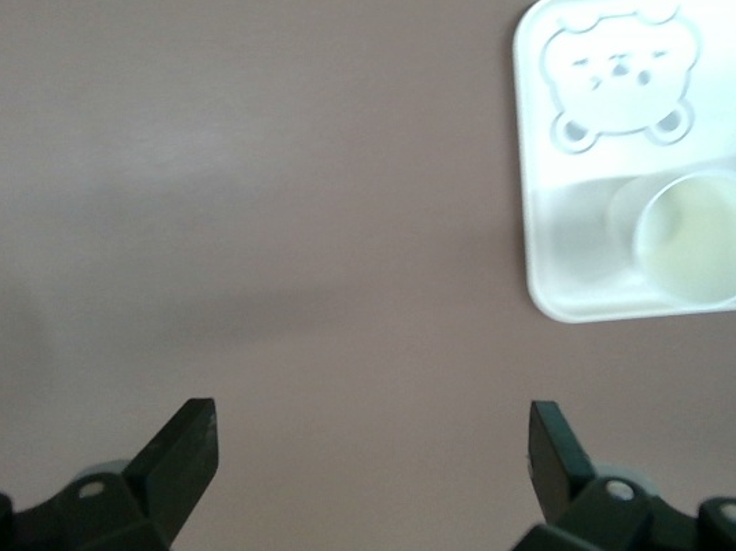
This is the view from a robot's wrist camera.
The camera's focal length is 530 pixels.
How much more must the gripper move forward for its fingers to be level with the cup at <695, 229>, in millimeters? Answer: 208
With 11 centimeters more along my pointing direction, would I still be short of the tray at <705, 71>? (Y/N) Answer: Y.
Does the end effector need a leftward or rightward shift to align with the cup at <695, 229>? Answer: right
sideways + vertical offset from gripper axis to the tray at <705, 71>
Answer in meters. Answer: right: 0.207, then up: 0.149
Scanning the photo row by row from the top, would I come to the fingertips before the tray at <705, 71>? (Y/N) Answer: N.
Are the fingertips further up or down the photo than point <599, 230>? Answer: Down.
